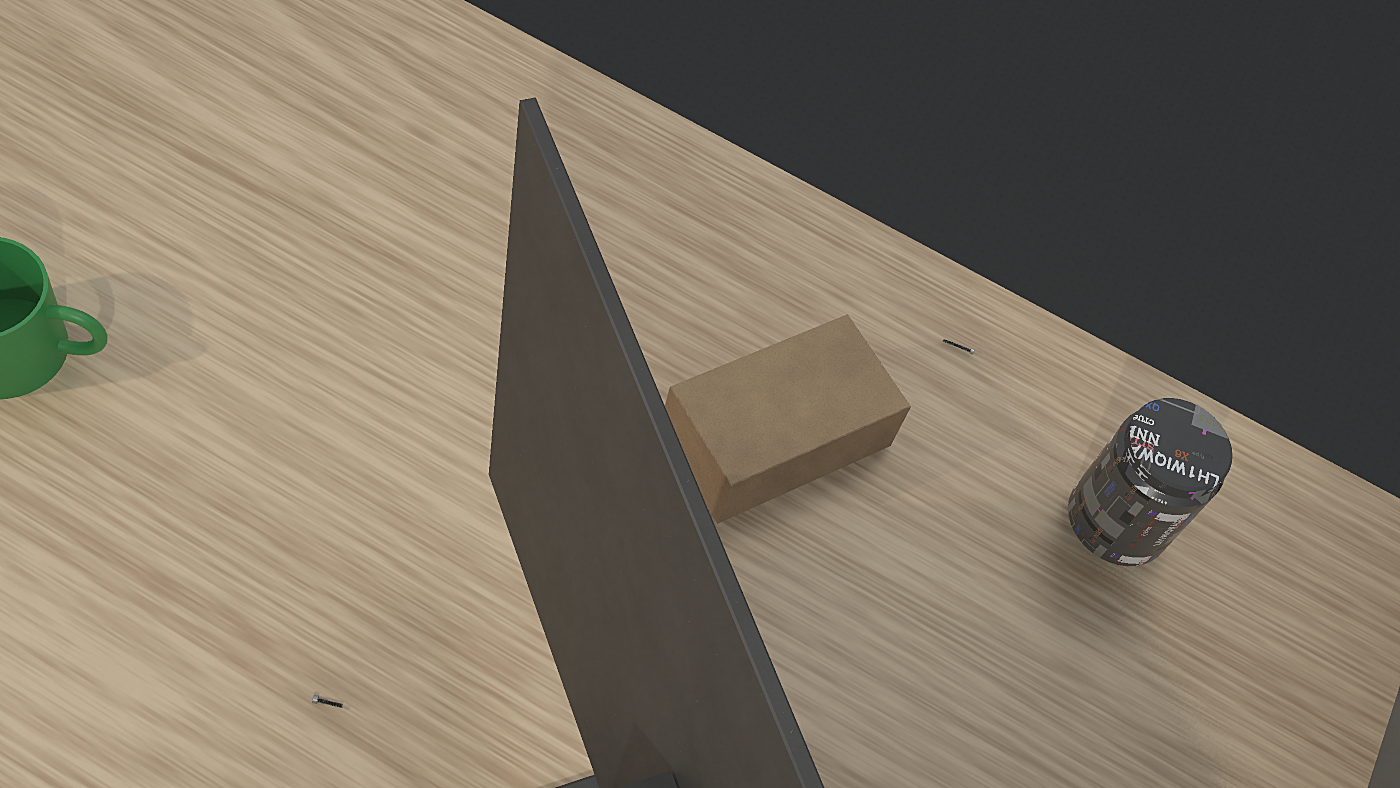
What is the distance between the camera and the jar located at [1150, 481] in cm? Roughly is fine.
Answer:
111 cm.
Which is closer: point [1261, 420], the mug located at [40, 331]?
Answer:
The mug located at [40, 331].
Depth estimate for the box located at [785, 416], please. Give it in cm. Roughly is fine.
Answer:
116 cm.
